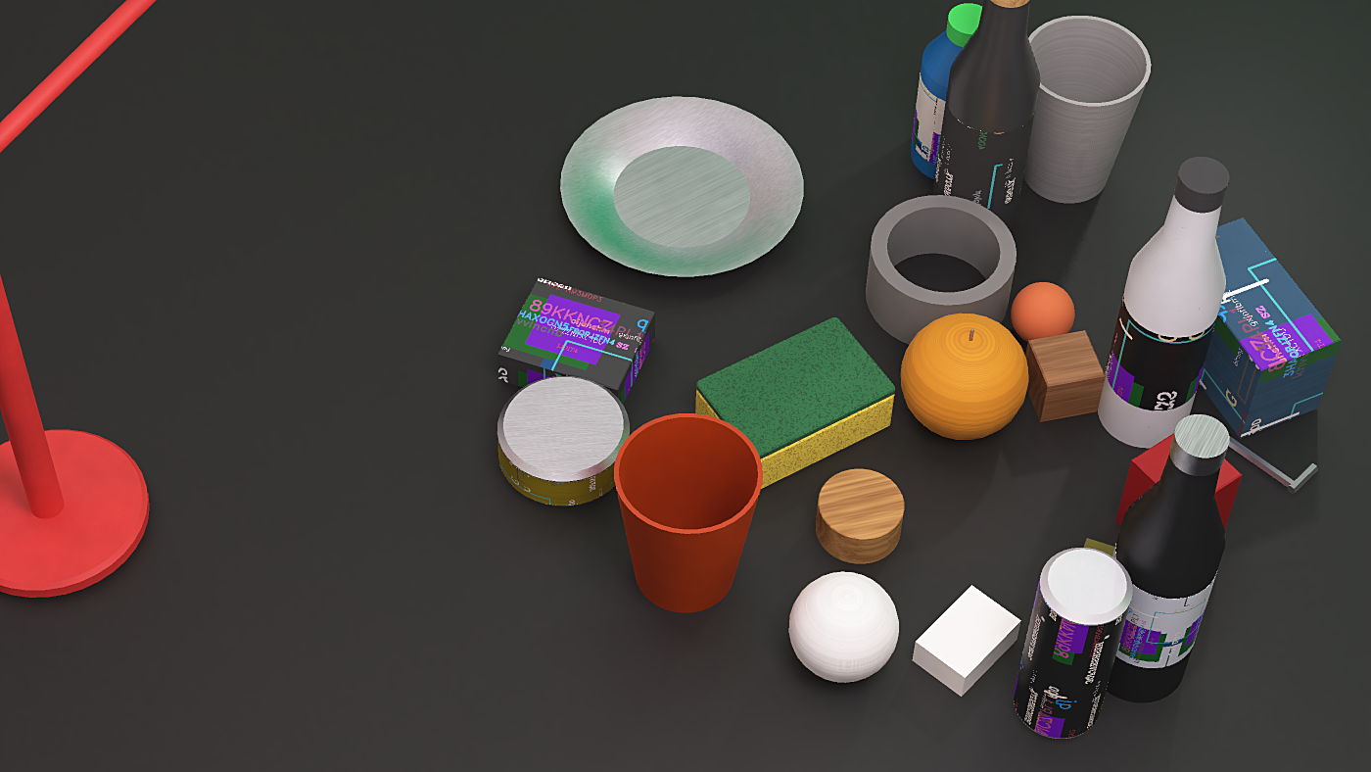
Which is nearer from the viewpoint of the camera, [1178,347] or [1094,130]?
[1178,347]

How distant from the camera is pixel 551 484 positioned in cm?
166.6

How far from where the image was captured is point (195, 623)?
1.628 meters

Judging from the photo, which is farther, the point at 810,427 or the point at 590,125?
the point at 590,125

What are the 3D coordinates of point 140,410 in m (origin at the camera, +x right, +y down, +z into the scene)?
(-0.358, 0.016, 1.729)

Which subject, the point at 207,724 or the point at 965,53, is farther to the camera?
the point at 965,53

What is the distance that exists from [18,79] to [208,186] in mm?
180

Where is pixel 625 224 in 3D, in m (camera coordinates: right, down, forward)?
(-0.042, -0.112, 1.833)

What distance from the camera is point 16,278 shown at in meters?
1.796

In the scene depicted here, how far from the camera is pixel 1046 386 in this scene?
1711 millimetres

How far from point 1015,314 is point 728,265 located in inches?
7.78

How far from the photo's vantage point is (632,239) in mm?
1820

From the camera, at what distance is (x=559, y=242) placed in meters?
1.827

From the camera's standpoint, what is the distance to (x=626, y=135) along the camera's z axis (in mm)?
1876

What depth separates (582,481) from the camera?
166.6 cm

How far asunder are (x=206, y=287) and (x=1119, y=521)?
0.634 meters

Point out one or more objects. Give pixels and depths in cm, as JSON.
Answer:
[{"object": "cube", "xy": [1063, 375], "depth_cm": 171.3}]
